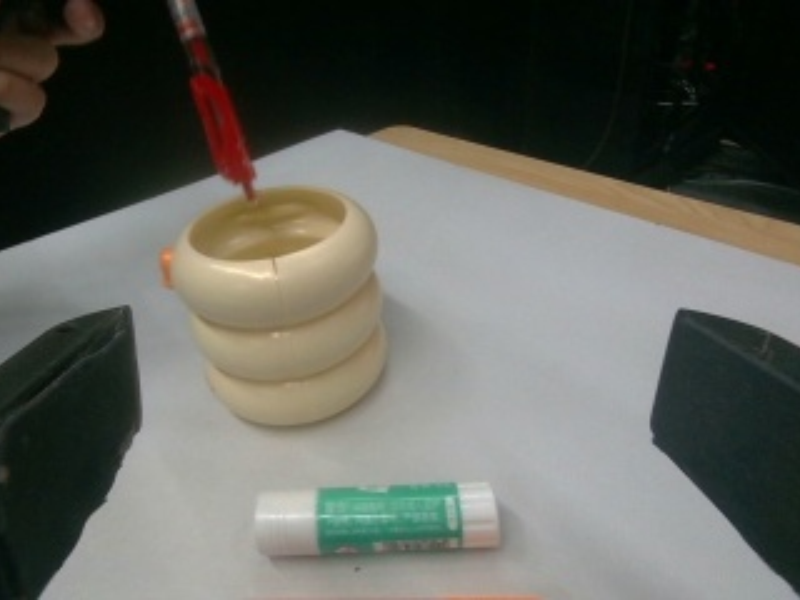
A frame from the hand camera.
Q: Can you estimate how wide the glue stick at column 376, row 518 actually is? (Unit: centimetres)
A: 2.5 cm
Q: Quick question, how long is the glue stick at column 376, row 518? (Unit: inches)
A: 3.7 in
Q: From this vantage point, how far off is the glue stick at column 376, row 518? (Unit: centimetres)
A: 21.1 cm
